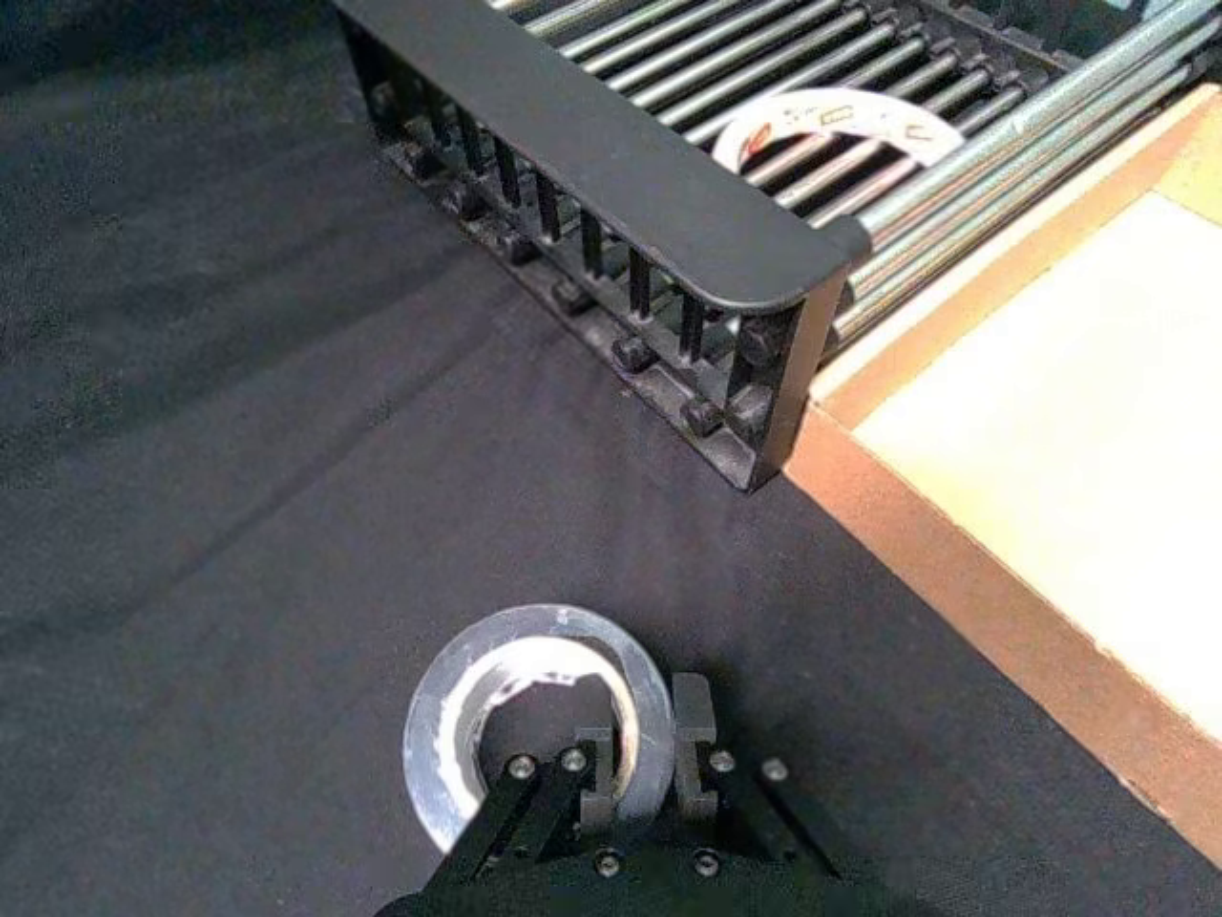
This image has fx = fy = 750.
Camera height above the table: 19.4 cm
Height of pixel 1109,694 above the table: 2.6 cm
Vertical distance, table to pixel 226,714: 0.0 cm
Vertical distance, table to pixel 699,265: 8.7 cm
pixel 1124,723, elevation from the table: 2.1 cm
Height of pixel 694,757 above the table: 3.6 cm
